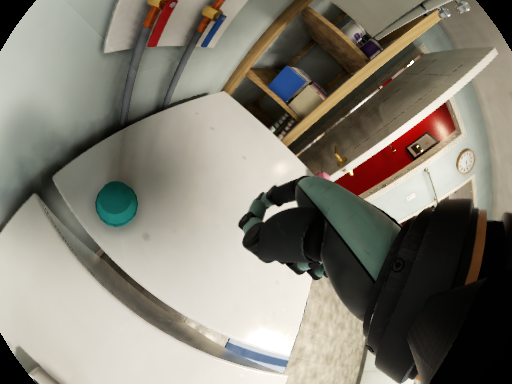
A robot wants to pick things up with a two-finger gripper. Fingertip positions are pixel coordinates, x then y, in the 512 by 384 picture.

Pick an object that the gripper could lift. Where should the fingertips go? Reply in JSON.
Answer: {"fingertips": [[89, 213], [144, 200]]}

